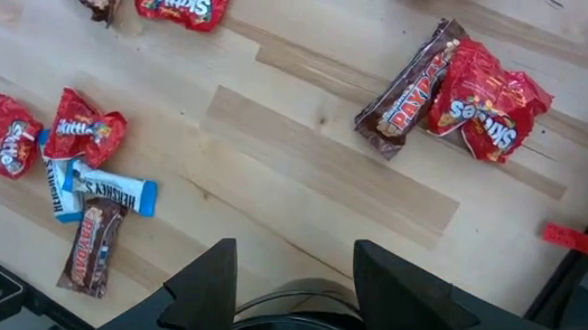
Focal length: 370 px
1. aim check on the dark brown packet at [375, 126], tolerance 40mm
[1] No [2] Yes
[1] No
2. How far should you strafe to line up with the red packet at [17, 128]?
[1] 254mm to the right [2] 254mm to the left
[2] 254mm to the left
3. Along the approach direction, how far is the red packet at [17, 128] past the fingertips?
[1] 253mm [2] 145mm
[1] 253mm
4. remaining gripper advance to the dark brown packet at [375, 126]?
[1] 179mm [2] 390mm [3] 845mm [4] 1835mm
[1] 179mm
